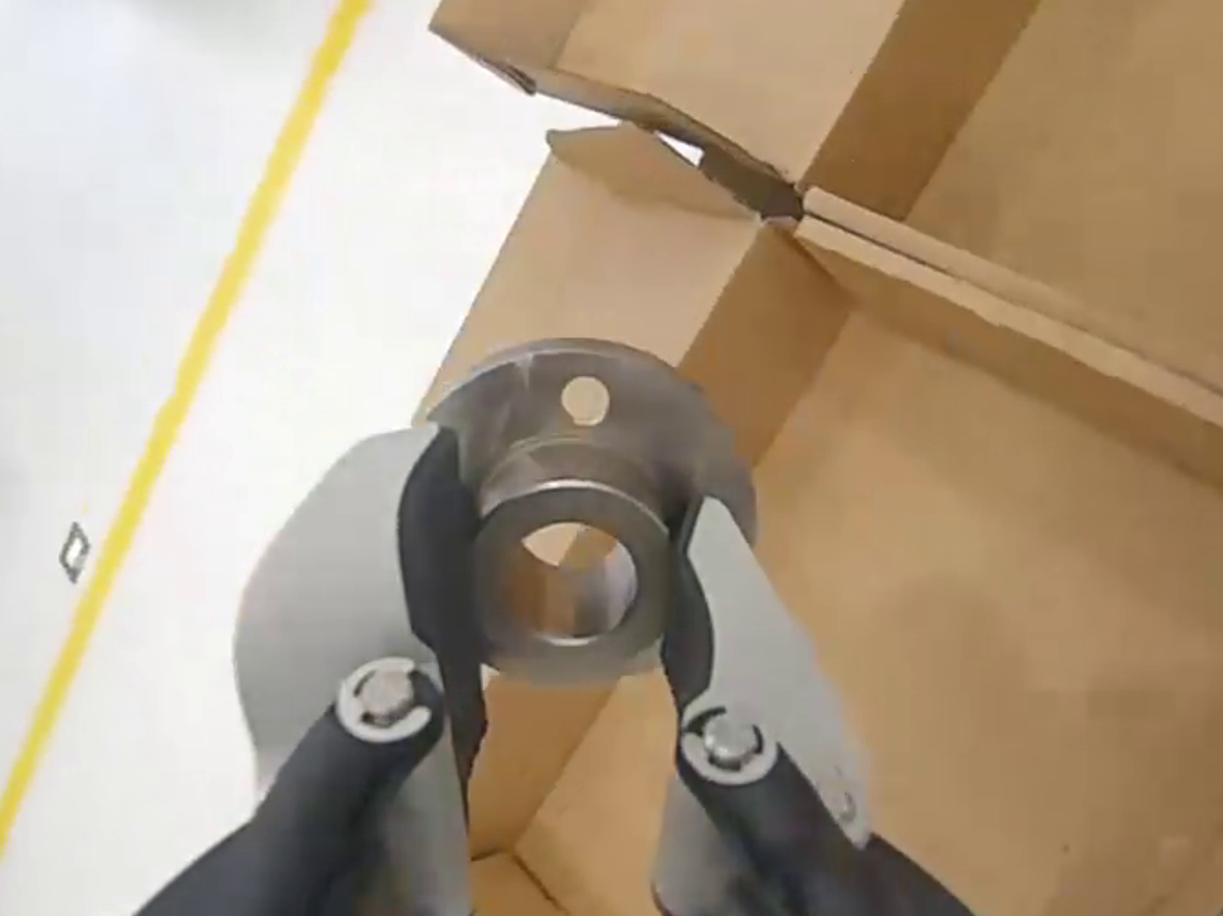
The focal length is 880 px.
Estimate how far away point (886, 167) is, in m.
0.326
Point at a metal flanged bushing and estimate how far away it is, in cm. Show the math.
Position in the image: (583, 450)
Opposite edges: (565, 339), (641, 666)
Apparent size = √((641 - 565)² + (666 - 339)²) = 336 px
Real size ≈ 4.8 cm
Depth = focal length × real size / apparent size = 880 × 4.8 / 336 = 12.6 cm
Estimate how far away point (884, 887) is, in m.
0.077
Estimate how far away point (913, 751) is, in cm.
31.9
